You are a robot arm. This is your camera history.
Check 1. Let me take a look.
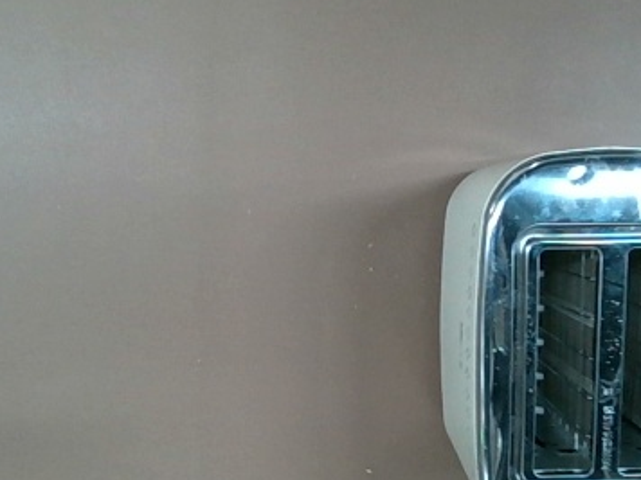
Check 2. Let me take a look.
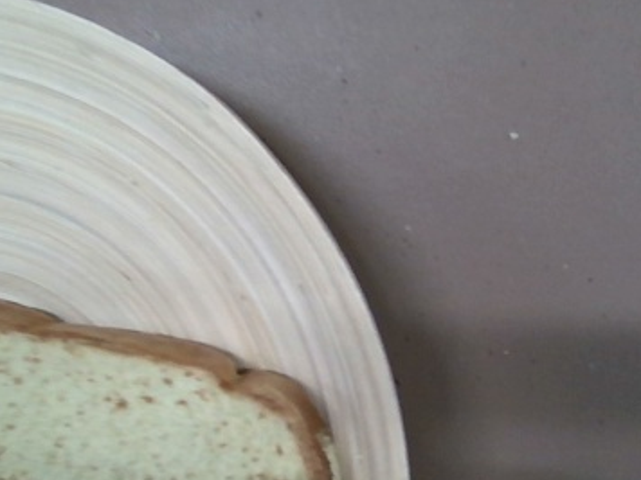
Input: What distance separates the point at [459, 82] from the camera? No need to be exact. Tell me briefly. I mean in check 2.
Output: I'd say 22 centimeters.
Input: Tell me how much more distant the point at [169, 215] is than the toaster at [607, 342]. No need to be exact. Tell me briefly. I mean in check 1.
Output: Roughly 18 centimeters.
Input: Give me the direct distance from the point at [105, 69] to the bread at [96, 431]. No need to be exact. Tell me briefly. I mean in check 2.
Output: ~11 centimeters
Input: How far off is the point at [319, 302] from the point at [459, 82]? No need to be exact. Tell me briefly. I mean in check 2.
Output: Best guess: 8 centimeters.
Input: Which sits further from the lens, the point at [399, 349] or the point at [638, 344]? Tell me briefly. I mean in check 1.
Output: The point at [399, 349], by depth.
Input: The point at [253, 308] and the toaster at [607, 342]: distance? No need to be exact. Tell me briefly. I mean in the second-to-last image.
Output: Somewhere around 29 centimeters.
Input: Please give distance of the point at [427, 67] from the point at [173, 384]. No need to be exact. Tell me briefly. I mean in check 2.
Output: roughly 13 centimeters
